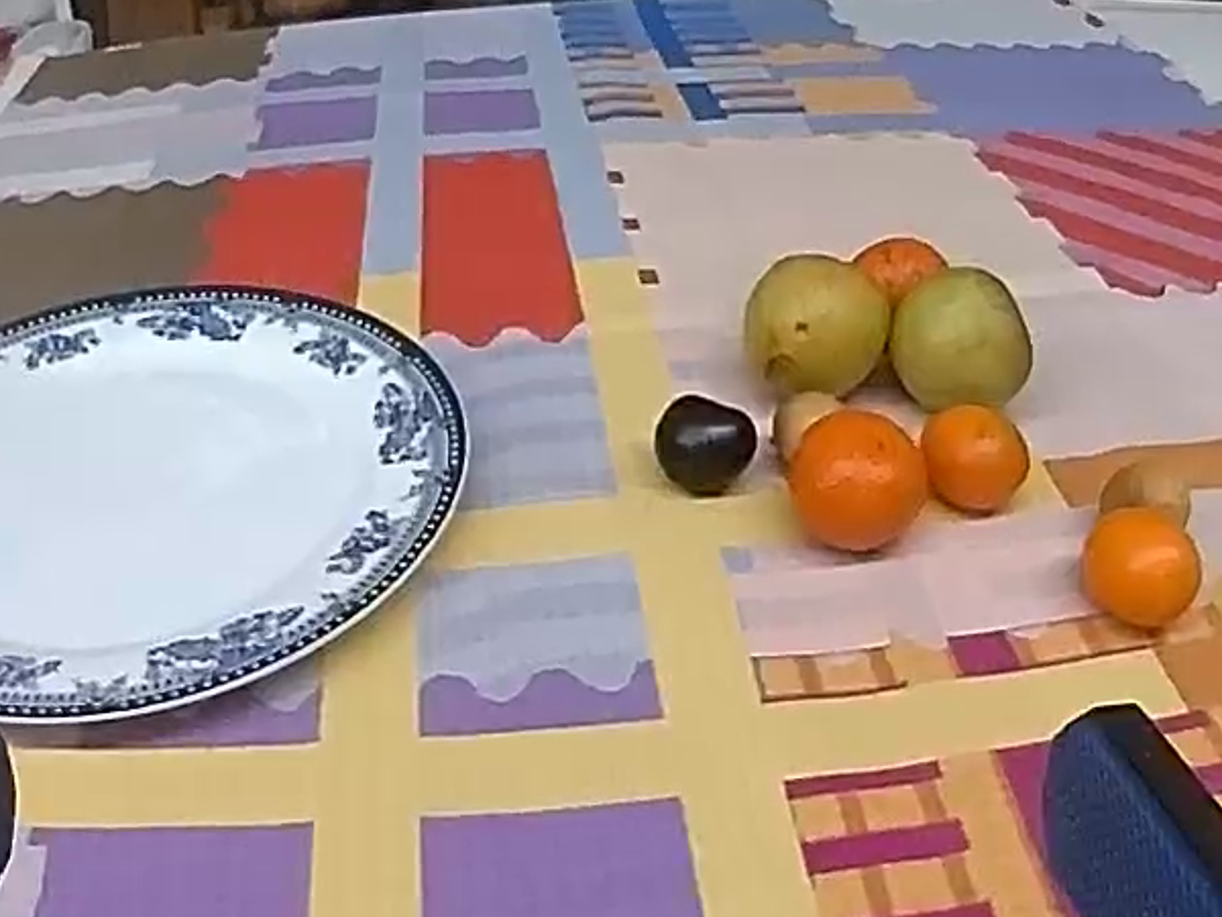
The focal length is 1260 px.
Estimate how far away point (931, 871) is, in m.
0.26
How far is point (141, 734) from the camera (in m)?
0.30
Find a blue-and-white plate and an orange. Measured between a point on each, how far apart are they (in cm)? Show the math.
Blue-and-white plate: pixel (129, 504), depth ≈ 37.7 cm
Orange: pixel (852, 467), depth ≈ 33.9 cm
Offset across the image ≈ 21.5 cm
Depth offset = 37.7 - 33.9 = 3.8 cm
Distance = √(offset across the image² + depth offset²) = √(21.5² + 3.8²) = 21.8 cm
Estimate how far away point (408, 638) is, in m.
0.33
